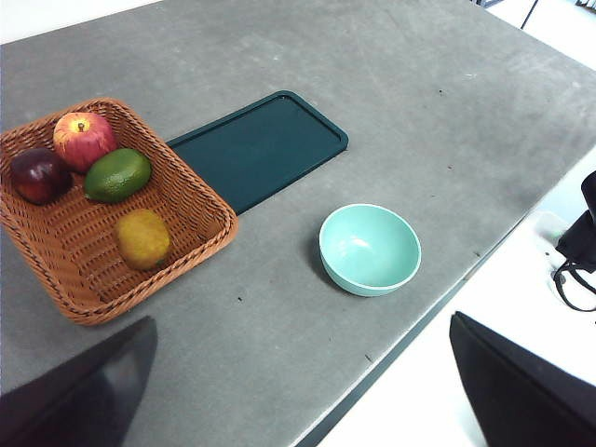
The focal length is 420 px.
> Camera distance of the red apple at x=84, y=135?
50.6 cm
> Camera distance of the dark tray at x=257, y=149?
63.5 cm
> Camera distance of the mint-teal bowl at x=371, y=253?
54.7 cm
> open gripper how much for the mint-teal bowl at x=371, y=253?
11.9 cm
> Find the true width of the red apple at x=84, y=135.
6.8 cm
